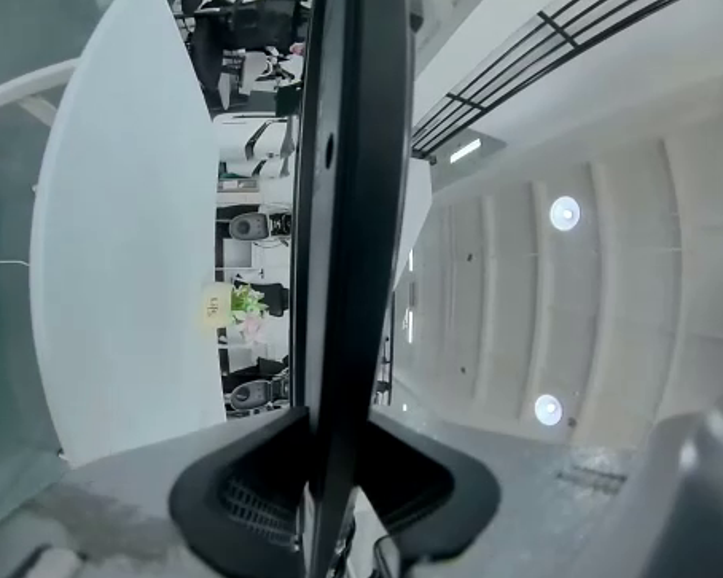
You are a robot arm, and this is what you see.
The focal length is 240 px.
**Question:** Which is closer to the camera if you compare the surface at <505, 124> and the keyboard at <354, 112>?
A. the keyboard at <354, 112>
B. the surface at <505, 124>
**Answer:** A

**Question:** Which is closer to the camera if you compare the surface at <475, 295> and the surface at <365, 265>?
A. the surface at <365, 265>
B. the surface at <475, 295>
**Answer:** A

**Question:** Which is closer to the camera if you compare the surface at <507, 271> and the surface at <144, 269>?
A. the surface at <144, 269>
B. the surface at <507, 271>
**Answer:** A

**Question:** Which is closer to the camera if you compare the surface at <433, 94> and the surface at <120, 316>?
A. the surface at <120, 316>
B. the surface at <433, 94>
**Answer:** A

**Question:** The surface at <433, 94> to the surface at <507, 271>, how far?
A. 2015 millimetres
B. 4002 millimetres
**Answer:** B

